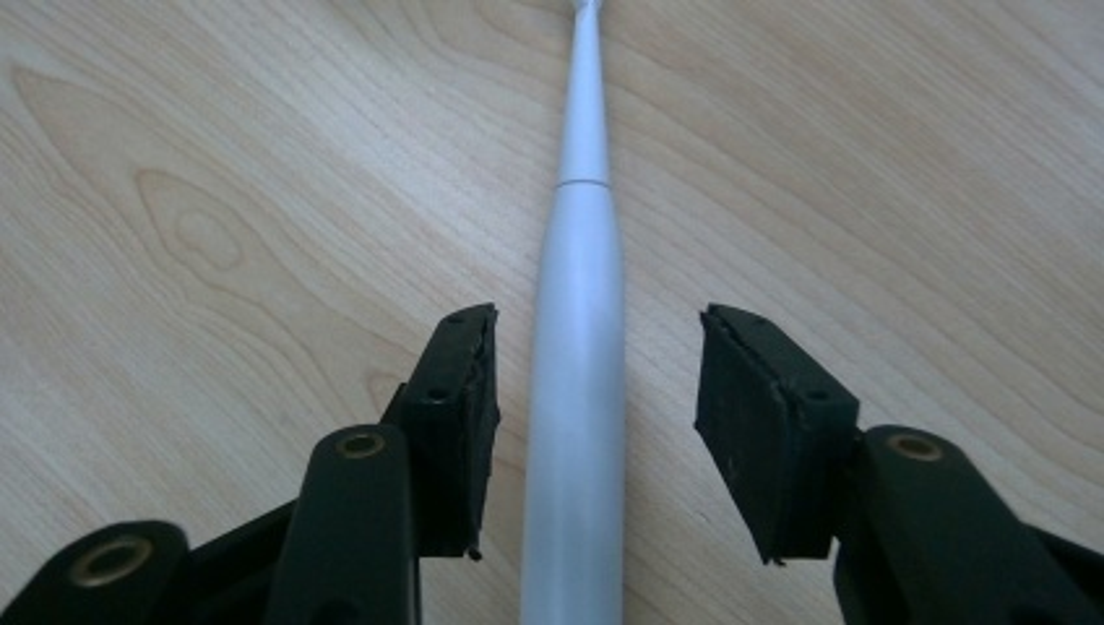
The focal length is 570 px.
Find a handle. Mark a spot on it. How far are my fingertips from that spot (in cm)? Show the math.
Where the fingertips would meet: pixel (595, 345), depth ≈ 11.2 cm
Handle: pixel (581, 261), depth ≈ 14.7 cm
Forward = object depth − fingertip depth = 14.7 − 11.2 = 3.5 cm
Right of the fingertips ≈ -0.1 cm
Down from the fingertips ≈ -2.0 cm
Distance = √(forward² + right² + down²) = √(3.5² + (-0.1)² + (-2.0)²) = 4.0 cm
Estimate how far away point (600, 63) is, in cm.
17.3
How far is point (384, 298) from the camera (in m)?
0.168
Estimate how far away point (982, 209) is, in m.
0.169
